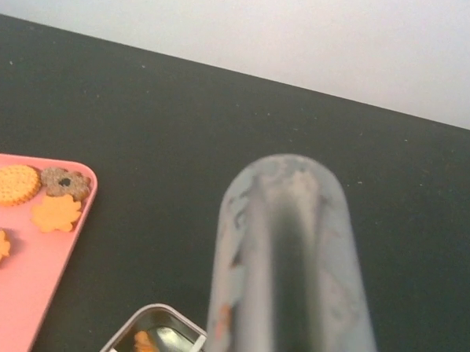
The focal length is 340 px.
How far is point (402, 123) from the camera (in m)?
0.549
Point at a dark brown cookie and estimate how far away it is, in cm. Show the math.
Position in the image: (64, 182)
Endpoints: (41, 179), (90, 188)
Size in pixels = sqrt((90 - 41)**2 + (188 - 179)**2) = 50 px
Physical size ~ 4.9 cm
Distance from the camera = focal length * physical size / size in pixels = 340 * 4.9 / 50 = 33.3 cm
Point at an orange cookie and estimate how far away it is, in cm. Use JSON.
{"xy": [11, 185], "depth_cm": 32.9}
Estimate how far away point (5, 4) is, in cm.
54.5
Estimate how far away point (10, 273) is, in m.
0.285
